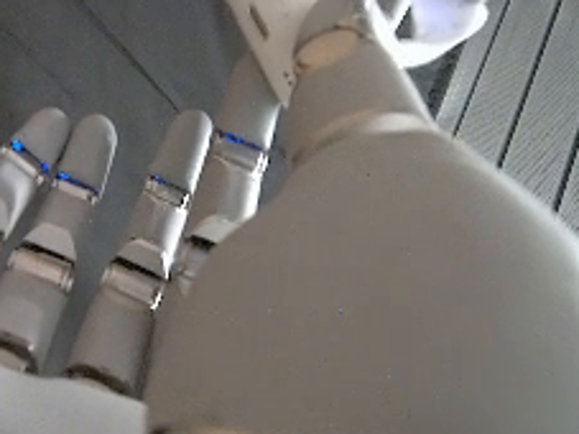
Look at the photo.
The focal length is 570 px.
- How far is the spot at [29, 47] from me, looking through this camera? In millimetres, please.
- 505 millimetres
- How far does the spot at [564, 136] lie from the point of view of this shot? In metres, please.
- 1.844 metres
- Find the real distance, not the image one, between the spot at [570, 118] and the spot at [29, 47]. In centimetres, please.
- 167.3 centimetres
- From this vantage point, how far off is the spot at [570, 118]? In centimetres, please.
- 185.9 centimetres
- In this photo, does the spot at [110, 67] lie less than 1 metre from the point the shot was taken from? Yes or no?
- yes
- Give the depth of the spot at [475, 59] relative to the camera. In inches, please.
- 88.4 inches
